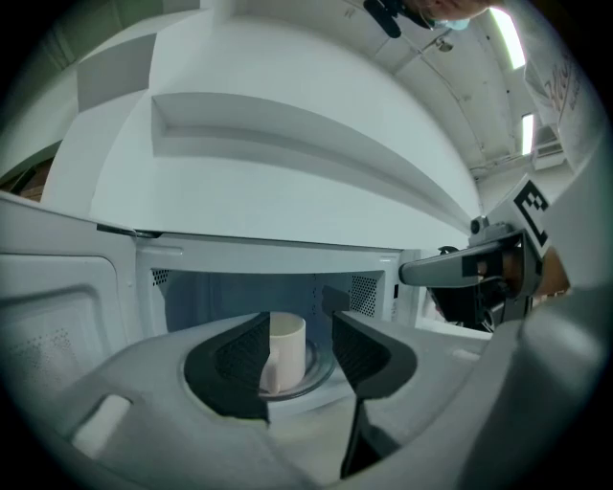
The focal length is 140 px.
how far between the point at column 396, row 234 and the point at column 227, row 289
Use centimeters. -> About 83.3 centimeters.
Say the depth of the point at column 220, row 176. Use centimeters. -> About 43.1 centimeters.
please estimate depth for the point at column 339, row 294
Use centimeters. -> About 29.7 centimeters.
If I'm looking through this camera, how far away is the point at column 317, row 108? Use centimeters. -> About 40.1 centimeters.
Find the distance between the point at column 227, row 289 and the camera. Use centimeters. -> About 35.4 centimeters.
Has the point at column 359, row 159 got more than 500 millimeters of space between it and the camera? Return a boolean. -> True
